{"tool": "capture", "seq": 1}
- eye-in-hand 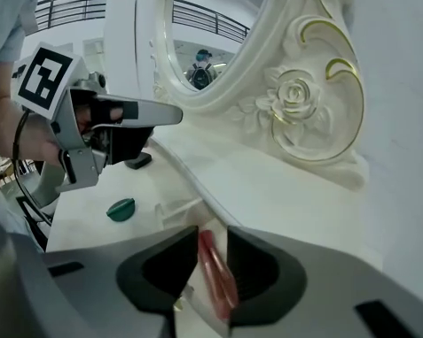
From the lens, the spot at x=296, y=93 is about 12.4 centimeters away.
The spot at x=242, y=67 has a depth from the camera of 16.8 centimeters.
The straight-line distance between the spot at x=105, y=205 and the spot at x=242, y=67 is 36.4 centimeters.
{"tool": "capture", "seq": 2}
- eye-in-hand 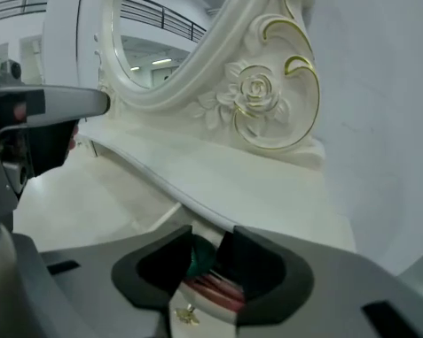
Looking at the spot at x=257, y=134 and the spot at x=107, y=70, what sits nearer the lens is the spot at x=257, y=134.
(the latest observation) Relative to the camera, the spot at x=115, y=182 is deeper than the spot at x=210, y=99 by 7.4 centimeters.
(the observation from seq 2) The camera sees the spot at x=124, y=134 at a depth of 27.3 centimeters.
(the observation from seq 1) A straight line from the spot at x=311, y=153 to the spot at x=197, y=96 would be 25.5 centimeters long.
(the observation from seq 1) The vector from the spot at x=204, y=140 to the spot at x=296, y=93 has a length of 18.8 centimeters.
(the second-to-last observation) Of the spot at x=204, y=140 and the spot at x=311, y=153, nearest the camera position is the spot at x=311, y=153.
